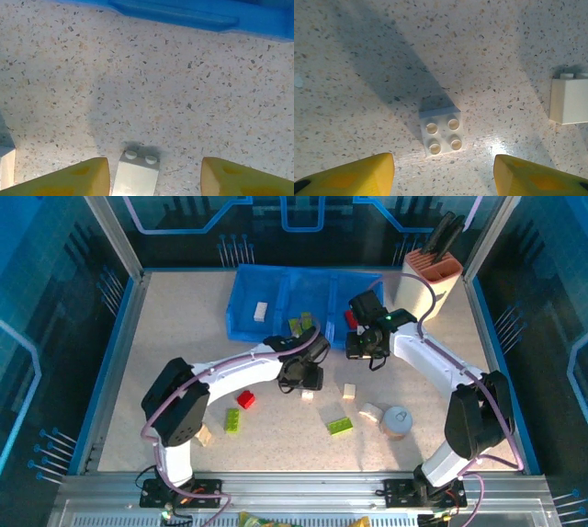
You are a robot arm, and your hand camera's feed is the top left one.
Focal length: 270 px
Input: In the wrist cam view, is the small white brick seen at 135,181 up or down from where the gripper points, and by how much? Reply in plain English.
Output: That's 0.091 m down, gripper frame.
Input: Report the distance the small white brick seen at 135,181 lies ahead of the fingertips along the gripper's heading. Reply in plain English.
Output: 0.075 m in the pointing direction.
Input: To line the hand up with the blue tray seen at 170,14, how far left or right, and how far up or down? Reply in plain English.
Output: Adjust 0.010 m to the right and 0.033 m up.
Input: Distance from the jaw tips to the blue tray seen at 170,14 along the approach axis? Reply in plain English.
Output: 0.090 m forward.
